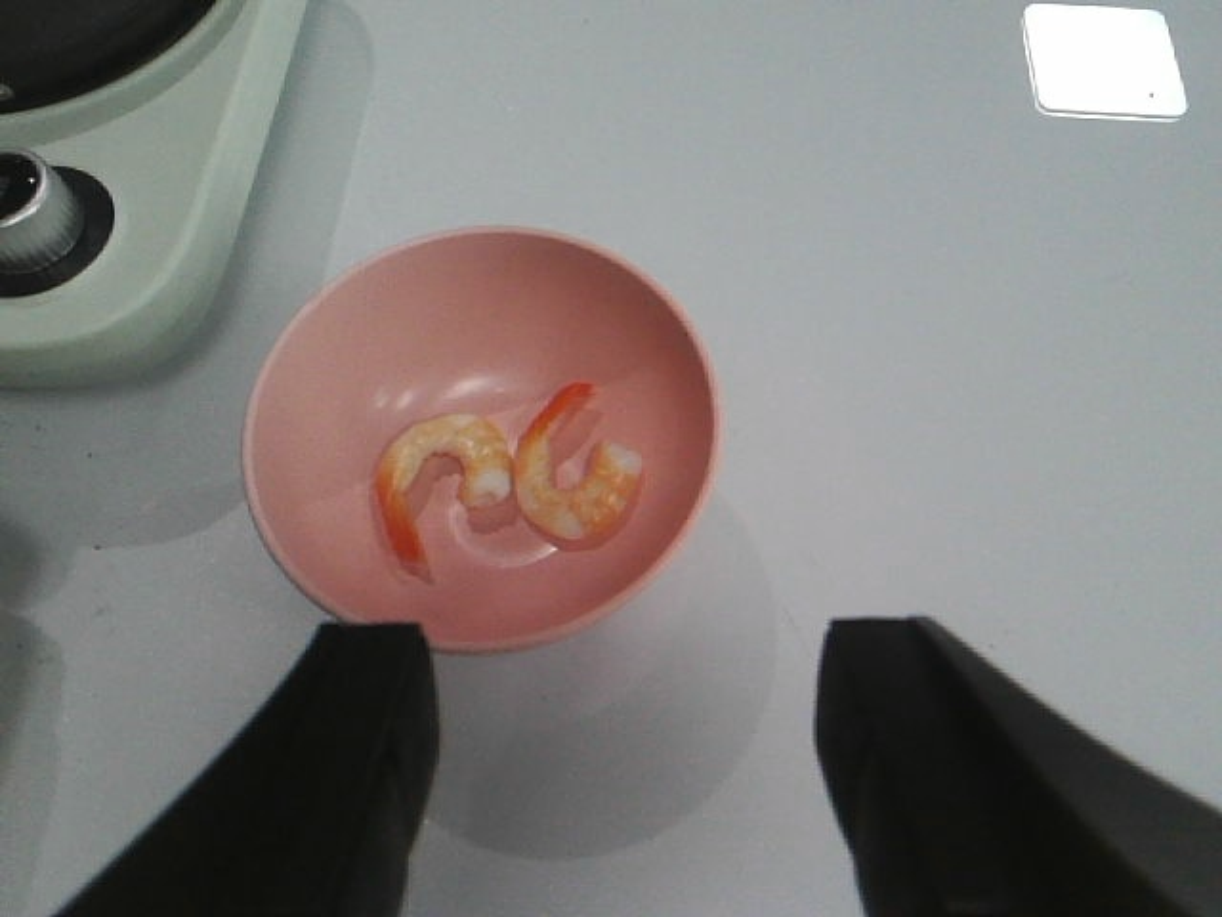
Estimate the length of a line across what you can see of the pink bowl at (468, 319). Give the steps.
Real size ≈ 13.2 cm
Edge pixels: (245, 439), (716, 439)
Size in pixels = 716 - 245 = 471 px
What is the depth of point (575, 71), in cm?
41.2
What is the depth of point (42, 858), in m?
0.274
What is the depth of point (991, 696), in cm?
8.9
